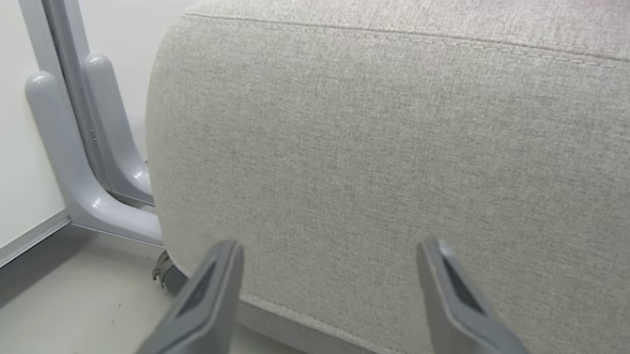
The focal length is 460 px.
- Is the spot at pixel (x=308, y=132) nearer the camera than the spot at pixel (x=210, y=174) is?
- yes
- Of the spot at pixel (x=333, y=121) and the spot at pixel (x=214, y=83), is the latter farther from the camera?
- yes
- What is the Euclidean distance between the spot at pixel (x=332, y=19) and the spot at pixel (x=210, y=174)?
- The direct distance between the spot at pixel (x=332, y=19) and the spot at pixel (x=210, y=174) works out to 13.7 cm.
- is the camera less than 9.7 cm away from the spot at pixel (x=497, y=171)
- no
